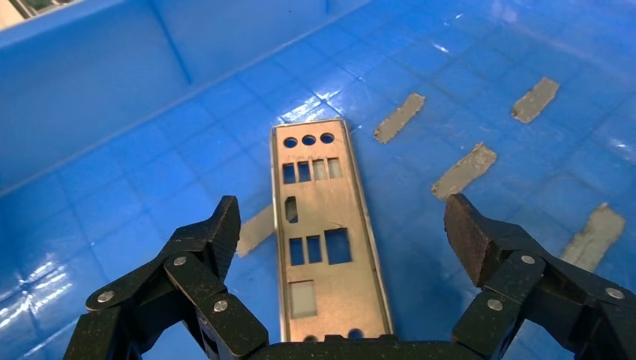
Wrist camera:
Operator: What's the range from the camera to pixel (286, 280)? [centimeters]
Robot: About 18.5 cm.
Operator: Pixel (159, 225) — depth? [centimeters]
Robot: About 21.0 cm.
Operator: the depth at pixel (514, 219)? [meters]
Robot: About 0.201 m.
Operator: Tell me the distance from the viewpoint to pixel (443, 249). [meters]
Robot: About 0.194 m.
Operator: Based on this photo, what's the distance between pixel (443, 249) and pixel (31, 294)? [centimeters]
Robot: About 24.6 cm.
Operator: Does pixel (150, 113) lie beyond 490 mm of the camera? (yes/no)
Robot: No.
